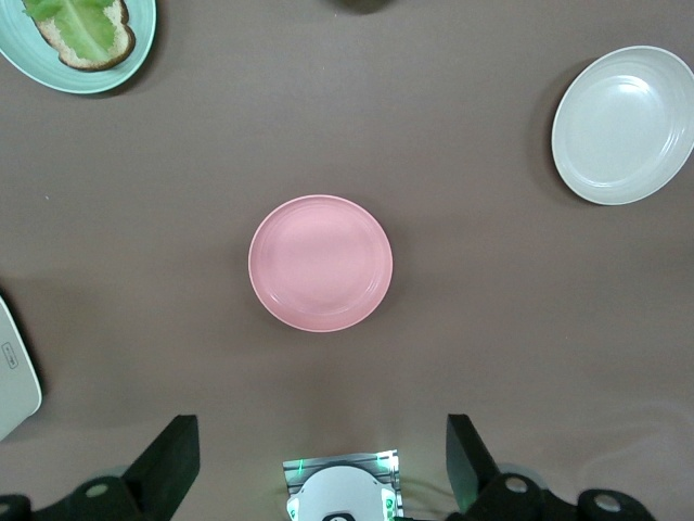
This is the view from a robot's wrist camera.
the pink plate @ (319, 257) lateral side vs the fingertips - Left.
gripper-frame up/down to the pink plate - 3.5 centimetres up.
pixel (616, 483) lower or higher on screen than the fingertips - Lower.
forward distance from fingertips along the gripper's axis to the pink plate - 43.8 centimetres.
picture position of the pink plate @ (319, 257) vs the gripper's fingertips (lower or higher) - Higher.
